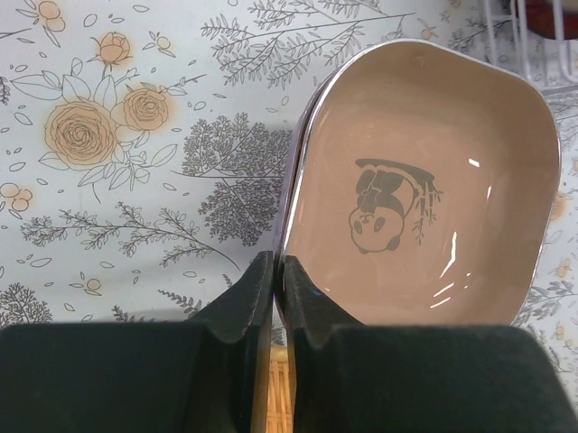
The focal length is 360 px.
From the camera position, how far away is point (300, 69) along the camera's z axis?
25.3cm

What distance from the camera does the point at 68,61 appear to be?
0.208 m

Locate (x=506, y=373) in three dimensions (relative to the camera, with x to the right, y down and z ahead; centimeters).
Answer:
(2.0, 1.4, 3.1)

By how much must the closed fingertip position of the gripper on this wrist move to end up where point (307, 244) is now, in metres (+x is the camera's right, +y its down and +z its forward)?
(0.014, -0.006, 0.021)

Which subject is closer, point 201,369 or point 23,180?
point 201,369

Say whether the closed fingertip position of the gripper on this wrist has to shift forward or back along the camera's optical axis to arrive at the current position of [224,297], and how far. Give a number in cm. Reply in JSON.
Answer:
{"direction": "back", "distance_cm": 5.4}

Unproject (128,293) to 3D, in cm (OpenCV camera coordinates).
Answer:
(-9.8, 4.7, 22.6)

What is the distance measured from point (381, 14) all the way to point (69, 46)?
21.9 cm

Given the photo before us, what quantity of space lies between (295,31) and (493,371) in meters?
0.264

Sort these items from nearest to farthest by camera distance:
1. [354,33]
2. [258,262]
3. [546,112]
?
[258,262] < [546,112] < [354,33]

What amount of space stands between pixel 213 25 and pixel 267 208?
127 millimetres

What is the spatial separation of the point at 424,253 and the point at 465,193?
4.2cm

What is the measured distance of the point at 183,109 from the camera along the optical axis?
0.230m

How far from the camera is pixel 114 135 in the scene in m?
0.218

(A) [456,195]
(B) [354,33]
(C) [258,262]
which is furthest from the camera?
(B) [354,33]

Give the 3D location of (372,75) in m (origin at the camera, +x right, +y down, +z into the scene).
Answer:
(0.039, -0.063, 0.152)

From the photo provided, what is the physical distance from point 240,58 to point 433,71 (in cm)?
13.4

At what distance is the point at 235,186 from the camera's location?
24.3 centimetres

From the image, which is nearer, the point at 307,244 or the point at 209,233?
the point at 307,244

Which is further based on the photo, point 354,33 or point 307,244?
point 354,33

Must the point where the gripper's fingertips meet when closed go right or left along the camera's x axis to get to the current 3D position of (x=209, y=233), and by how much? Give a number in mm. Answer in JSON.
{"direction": "left", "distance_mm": 47}

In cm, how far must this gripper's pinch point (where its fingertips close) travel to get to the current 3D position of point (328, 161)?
5.5

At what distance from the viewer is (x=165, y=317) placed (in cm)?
23.4

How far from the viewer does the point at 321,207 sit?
17.1 cm

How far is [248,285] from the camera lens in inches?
4.12

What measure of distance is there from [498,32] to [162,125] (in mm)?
295

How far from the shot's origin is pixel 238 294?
0.097 meters
